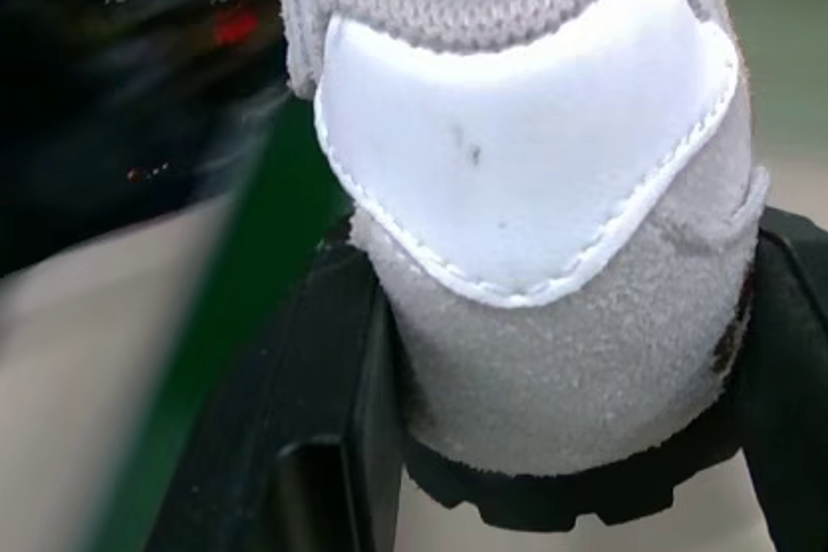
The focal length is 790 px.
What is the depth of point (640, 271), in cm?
6.8
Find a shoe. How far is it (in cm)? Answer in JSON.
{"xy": [517, 183], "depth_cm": 6.4}
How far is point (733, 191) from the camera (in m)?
0.07
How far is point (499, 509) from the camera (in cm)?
8.8
